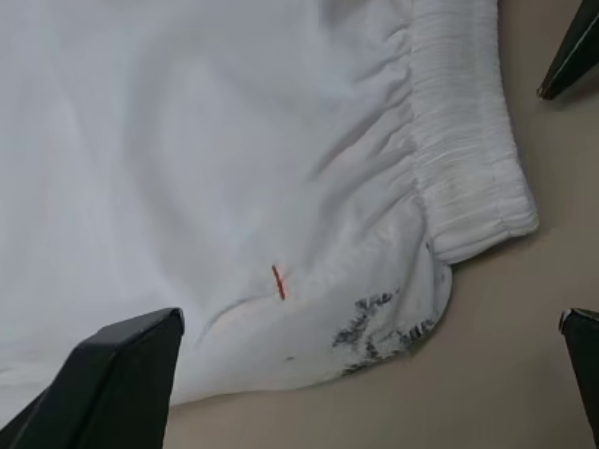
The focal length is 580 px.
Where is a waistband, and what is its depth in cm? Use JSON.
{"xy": [470, 196], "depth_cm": 15.3}
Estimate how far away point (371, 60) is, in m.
0.179
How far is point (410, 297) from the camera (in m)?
0.152
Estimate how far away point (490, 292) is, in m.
0.144
